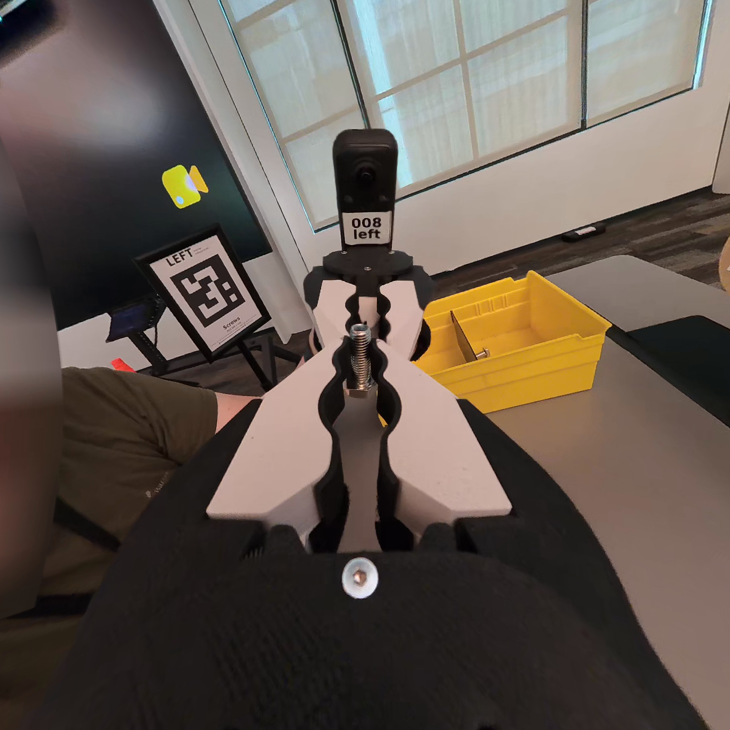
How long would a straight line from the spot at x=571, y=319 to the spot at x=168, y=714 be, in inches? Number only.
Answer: 20
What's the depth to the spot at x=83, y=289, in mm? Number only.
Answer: 1522
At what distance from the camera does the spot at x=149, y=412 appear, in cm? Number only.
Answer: 38
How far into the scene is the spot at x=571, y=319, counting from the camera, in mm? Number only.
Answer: 419
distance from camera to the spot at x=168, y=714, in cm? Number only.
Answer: 4
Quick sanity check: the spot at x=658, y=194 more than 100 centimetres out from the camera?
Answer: yep
